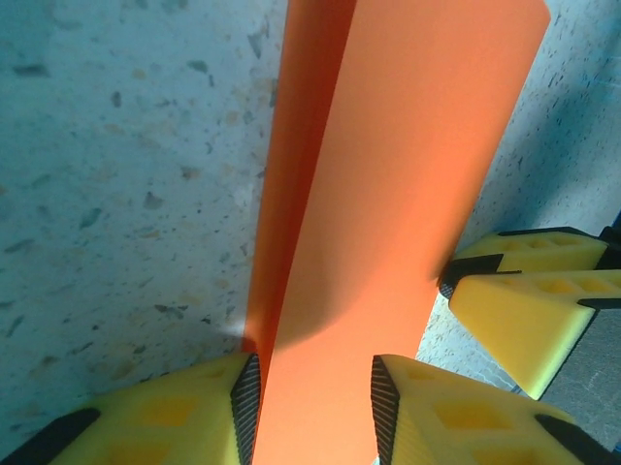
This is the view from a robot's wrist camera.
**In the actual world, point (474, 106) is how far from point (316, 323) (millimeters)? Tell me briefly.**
About 79 millimeters, straight-line.

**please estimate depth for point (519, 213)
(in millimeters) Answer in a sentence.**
It's roughly 189 millimeters from the lens.

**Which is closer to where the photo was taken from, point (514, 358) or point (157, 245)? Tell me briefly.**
Point (157, 245).

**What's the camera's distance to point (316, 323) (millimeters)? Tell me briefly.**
Close to 103 millimeters.

